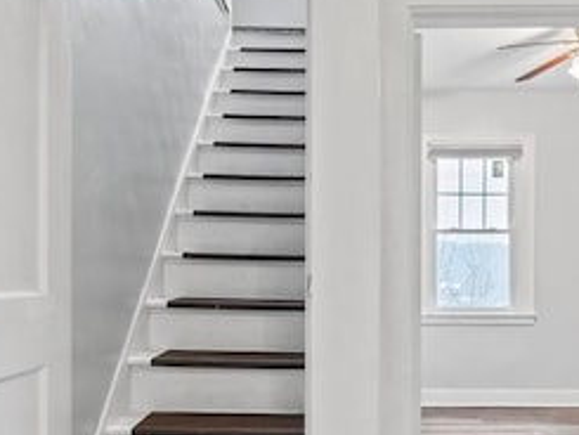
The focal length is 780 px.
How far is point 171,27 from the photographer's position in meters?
3.57

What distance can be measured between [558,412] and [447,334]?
1.00 meters

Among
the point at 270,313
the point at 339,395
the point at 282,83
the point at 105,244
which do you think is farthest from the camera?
the point at 282,83

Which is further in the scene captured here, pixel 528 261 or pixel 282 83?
pixel 528 261

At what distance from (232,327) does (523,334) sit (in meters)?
3.58

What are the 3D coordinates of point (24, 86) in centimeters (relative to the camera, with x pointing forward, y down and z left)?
(182, -29, 59)

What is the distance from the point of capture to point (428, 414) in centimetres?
565

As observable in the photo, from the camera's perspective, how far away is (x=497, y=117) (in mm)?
6030

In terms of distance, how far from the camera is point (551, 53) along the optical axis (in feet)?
16.2

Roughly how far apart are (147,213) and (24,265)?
1.36 m

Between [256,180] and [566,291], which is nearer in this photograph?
[256,180]

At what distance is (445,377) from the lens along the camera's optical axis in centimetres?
594

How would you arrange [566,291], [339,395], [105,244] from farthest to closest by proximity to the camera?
1. [566,291]
2. [105,244]
3. [339,395]

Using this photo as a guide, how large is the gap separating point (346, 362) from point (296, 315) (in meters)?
1.05

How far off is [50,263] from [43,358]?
0.74 ft

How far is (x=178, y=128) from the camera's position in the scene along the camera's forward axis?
369cm

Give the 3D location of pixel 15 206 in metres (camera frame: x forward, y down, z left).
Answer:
(1.75, -0.02, 0.59)

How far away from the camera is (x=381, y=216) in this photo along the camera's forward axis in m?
2.10

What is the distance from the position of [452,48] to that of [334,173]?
3.23m

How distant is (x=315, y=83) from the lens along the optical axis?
1990 mm

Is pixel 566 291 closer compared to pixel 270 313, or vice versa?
pixel 270 313

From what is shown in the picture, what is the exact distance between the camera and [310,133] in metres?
1.98

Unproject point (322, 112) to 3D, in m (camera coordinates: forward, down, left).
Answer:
(1.98, -0.26, -0.09)
